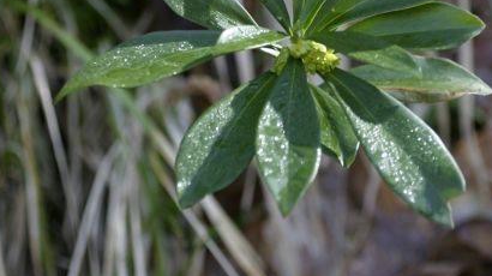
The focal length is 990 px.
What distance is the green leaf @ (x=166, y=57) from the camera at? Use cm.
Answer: 30.4 centimetres
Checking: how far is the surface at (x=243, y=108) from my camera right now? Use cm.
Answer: 31.9 centimetres
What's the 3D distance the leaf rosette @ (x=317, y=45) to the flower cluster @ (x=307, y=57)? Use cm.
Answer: 0.5 centimetres
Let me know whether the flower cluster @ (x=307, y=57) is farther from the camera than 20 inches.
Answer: no
